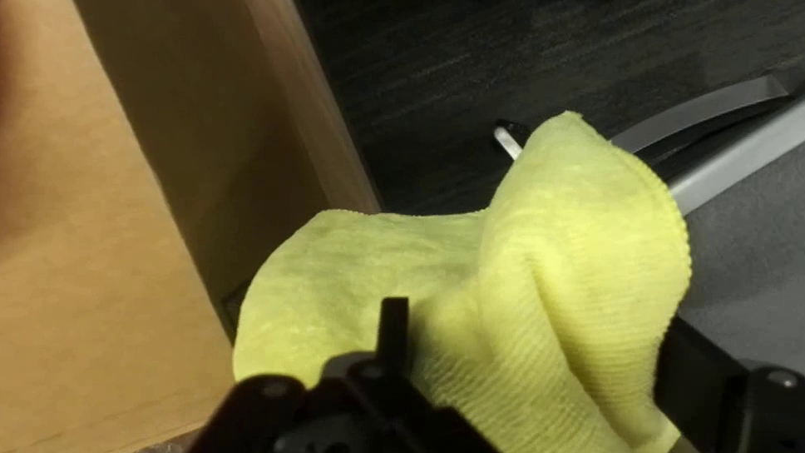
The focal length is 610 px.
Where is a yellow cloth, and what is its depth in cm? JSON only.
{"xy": [542, 278], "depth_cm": 14.0}
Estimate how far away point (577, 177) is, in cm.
14.8
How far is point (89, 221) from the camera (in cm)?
24.6
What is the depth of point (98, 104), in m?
0.236
